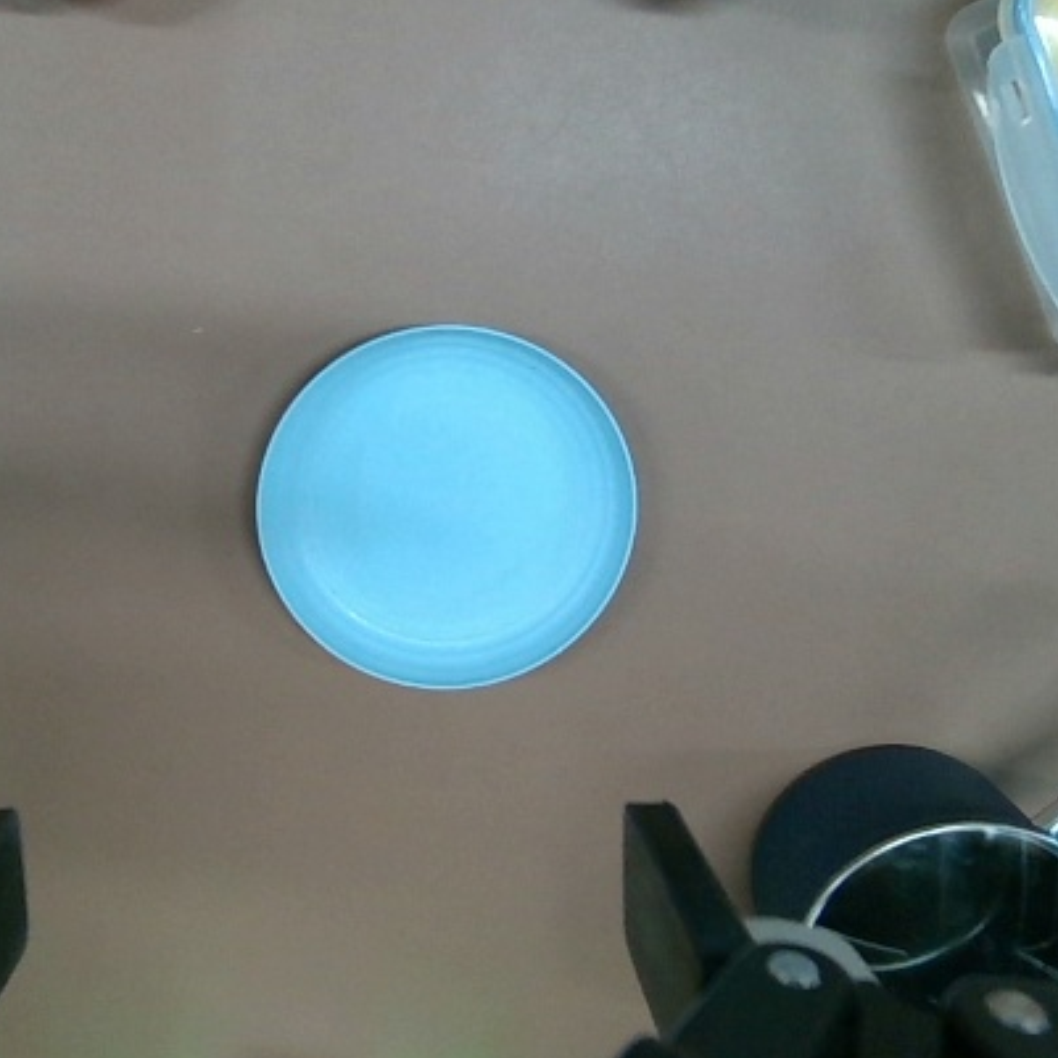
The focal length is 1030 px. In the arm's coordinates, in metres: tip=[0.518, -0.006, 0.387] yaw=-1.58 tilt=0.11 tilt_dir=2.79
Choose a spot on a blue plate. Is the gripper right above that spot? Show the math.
Blue plate: pixel (447, 505)
Going straight down, the gripper lands at: (393, 401)
Offset right in the image ~ 0.029 m
Offset up in the image ~ -0.057 m
Image right, in the arm's axes = (cos(yaw), sin(yaw)) = (cos(-1.58), sin(-1.58)) = (-0.009, -1.000)
Image up, in the arm's axes = (-sin(yaw), cos(yaw)) = (1.000, -0.009)
Move = offset right * image right + offset up * image up = 0.029 * (-0.009, -1.000) + (-0.057) * (1.000, -0.009) = (-0.057, -0.028) m
Goal = tip + move = (0.518, -0.006) + (-0.057, -0.028) = (0.461, -0.034) m
Distance to move = sqrt((-0.057)**2 + (-0.028)**2) = 0.064 m
Lined up (within 0.02 m)? 0.064 >= 0.02, so no
